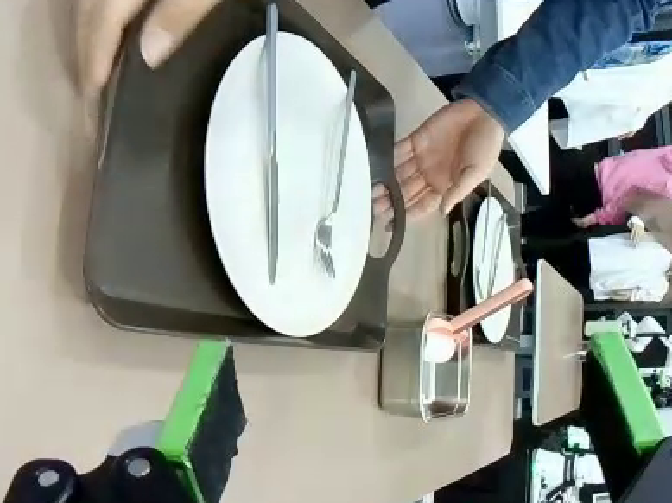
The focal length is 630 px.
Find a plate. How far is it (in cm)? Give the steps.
Pixel: (306, 299)
Edges: (287, 33), (287, 334)
Size in the image = 334 - 33 = 301 px
Real size ≈ 25.2 cm
Depth = focal length · real size / size in the image = 630 · 25.2 / 301 = 52.7 cm
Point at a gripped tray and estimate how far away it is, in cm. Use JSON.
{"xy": [156, 277], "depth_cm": 38.8}
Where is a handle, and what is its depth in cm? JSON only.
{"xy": [520, 289], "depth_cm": 74.5}
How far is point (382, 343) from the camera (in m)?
0.678
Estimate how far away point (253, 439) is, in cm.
46.6
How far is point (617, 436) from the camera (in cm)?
11.0
